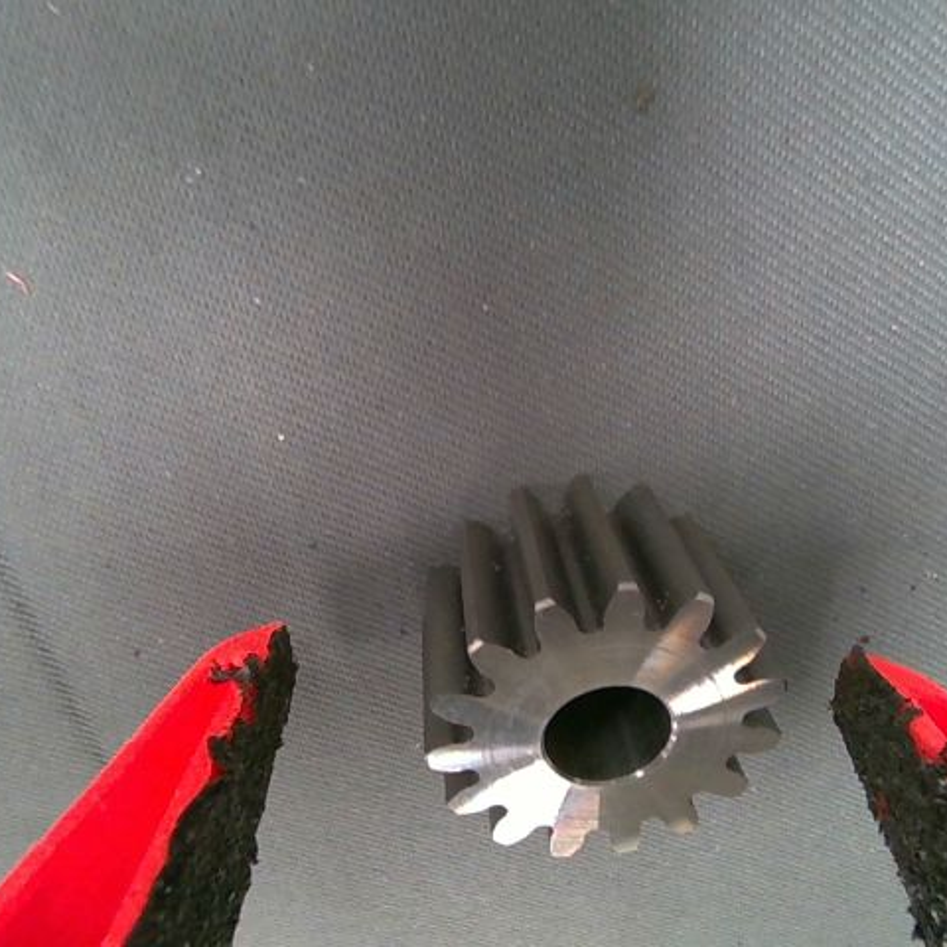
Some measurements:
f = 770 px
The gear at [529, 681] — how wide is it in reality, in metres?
That'd be about 0.039 metres.

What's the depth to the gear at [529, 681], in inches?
Maybe 3.3 inches.

